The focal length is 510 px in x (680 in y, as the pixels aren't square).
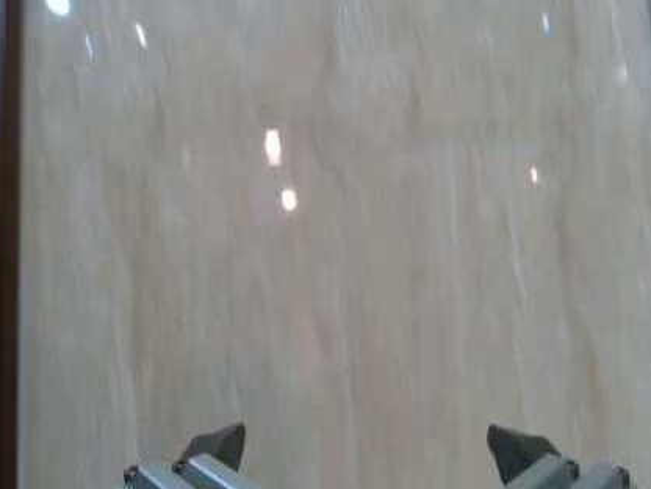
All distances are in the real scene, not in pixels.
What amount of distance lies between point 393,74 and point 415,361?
0.543 ft

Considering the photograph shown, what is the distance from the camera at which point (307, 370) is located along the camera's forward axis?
0.368 m

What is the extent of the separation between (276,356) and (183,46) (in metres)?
0.199

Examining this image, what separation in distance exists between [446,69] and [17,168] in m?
0.326

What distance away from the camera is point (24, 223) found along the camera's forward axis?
0.390m

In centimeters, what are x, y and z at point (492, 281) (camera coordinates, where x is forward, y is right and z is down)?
(37.0, 12.3, 2.0)

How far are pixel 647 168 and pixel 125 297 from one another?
39.7 cm

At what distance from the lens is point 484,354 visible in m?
0.362

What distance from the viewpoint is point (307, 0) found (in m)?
0.410

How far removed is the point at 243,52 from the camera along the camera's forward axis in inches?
16.05

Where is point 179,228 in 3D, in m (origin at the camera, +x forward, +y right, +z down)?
(0.390, -0.111, -0.009)

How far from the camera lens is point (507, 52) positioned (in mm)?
394

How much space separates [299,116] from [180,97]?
9.5 cm

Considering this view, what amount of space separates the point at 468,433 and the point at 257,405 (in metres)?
0.152

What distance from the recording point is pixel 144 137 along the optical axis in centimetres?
40.2

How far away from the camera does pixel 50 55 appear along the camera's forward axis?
40.7 centimetres

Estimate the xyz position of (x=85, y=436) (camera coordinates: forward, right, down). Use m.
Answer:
(0.369, -0.174, 0.105)

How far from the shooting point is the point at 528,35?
1.294ft
